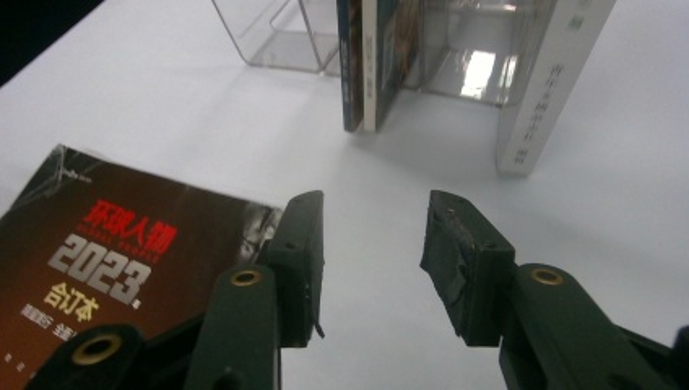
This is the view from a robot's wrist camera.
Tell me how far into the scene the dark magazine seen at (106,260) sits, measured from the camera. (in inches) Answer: 8.5in, roughly.
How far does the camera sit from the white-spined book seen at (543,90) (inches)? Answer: Its depth is about 5.6in.
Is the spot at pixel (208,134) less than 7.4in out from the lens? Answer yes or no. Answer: no
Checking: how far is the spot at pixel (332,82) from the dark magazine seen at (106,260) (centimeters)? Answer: It's about 19.1cm.
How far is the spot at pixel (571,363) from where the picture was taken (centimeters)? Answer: Around 4.8cm.
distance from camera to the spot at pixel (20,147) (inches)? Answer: I'd say 12.0in.
